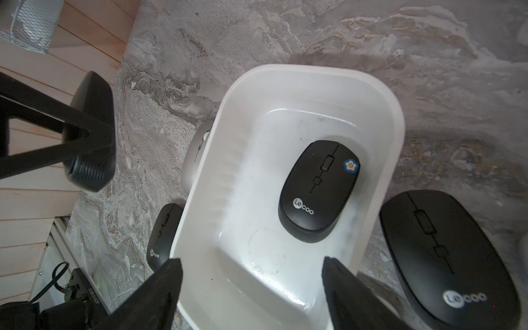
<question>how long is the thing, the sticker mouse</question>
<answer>about 9.7 centimetres</answer>
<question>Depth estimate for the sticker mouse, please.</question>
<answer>about 17.1 centimetres</answer>
